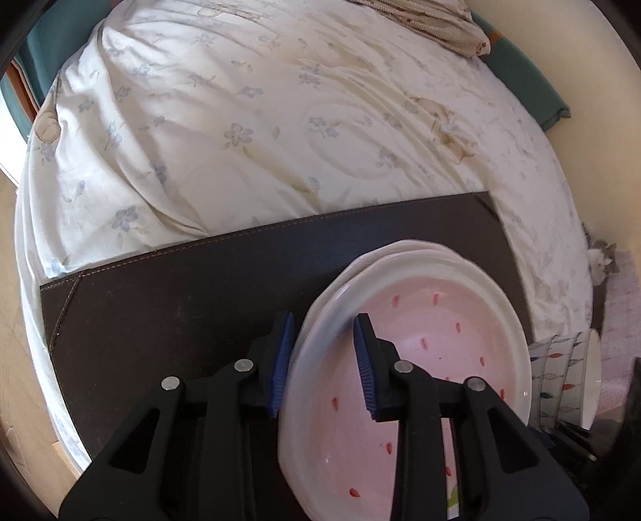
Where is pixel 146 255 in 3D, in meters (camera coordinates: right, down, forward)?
(-0.108, -0.001, 0.124)

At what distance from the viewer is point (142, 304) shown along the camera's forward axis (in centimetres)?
11.6

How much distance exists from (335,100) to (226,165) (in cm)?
14.8

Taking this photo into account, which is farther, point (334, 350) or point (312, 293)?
point (312, 293)

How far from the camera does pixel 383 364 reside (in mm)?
77

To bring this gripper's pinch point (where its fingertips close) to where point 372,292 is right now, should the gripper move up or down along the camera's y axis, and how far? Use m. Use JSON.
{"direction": "up", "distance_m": 0.019}

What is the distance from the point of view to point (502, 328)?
0.140 metres

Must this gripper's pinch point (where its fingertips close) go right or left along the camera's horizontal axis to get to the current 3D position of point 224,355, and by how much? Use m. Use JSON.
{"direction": "left", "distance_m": 0.056}

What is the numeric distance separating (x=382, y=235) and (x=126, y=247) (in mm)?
184

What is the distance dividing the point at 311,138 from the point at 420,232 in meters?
0.127

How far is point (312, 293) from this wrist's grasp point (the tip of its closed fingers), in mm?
30

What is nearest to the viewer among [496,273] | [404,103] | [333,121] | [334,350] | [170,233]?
[334,350]

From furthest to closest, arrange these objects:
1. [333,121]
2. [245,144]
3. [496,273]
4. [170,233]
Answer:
[496,273] > [333,121] > [245,144] > [170,233]

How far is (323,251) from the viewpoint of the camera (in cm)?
16.9

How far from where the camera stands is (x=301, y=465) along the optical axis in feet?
0.234

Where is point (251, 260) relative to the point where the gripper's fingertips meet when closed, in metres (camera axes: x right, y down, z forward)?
(-0.044, -0.033, 0.018)

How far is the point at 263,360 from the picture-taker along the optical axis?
79 mm

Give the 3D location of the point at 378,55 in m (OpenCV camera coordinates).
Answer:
(0.091, -0.328, 0.295)

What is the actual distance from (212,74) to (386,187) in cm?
21.0

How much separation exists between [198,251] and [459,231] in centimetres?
24.0

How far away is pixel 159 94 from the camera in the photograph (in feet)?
0.510

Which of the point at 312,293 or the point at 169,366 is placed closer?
the point at 169,366

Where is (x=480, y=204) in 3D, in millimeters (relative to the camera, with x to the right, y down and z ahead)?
(201, -68, 265)

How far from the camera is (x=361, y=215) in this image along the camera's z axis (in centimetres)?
18.9

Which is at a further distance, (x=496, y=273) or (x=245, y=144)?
(x=496, y=273)

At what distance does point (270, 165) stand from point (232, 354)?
13.5 centimetres

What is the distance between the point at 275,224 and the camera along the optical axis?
0.532ft
